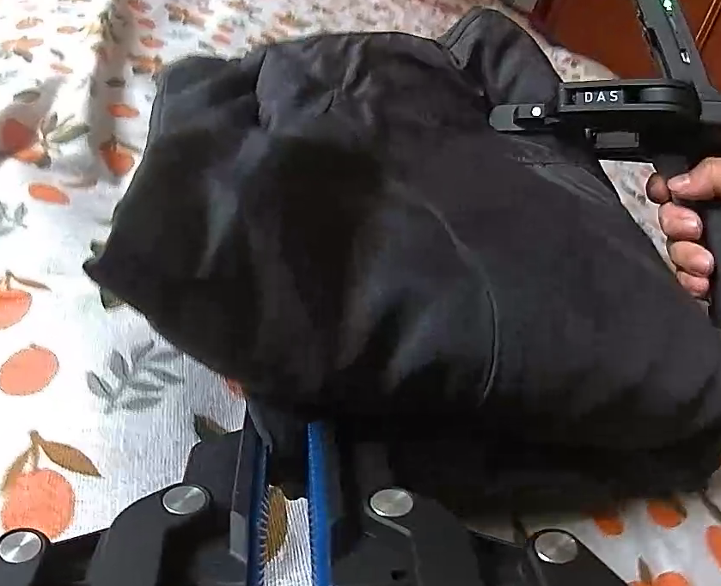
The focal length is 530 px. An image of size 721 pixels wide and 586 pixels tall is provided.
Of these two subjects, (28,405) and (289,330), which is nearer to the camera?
(289,330)

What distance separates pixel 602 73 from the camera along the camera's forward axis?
1.047 metres

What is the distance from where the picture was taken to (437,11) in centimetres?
110.7

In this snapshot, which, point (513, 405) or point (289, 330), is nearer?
point (289, 330)

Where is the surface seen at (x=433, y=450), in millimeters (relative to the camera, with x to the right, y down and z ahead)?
(20, 42, 138)

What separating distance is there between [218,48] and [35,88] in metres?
0.214

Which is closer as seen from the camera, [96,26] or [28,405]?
[28,405]

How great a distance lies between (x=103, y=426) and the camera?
0.132 m

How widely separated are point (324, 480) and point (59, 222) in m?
0.175

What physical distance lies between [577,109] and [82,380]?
0.290m

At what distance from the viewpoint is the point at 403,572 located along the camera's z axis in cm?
7.2

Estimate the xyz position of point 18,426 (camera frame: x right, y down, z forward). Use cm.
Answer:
(-9.6, 4.0, 12.4)

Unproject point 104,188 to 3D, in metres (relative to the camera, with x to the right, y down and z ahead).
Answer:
(-0.130, -0.053, 0.245)

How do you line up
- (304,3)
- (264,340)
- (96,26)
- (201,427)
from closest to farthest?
(264,340), (201,427), (96,26), (304,3)

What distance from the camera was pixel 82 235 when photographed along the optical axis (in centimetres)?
19.8

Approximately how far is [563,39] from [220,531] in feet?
6.241

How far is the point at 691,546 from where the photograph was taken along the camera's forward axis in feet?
0.639

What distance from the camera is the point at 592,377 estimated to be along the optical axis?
5.23 inches

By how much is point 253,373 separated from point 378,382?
1.05 inches

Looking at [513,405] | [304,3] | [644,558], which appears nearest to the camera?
[513,405]

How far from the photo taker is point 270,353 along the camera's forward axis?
0.348 ft

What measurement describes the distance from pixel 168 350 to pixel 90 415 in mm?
39

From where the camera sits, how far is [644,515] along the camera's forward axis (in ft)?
0.657
